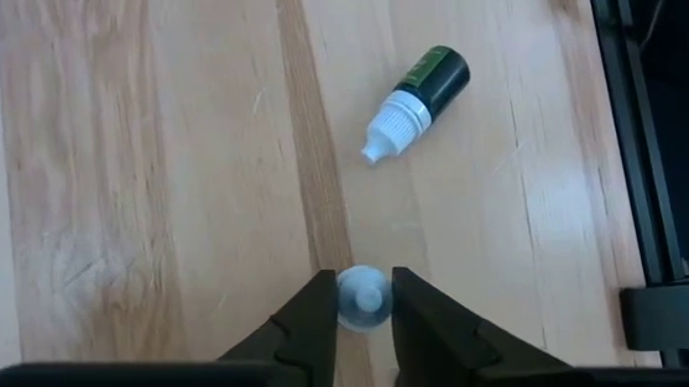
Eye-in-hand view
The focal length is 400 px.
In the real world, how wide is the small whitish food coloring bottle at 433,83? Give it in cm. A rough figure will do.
About 2 centimetres.
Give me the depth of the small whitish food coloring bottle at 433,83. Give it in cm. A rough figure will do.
14 centimetres.
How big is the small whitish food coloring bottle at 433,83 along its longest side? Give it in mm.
around 49 millimetres
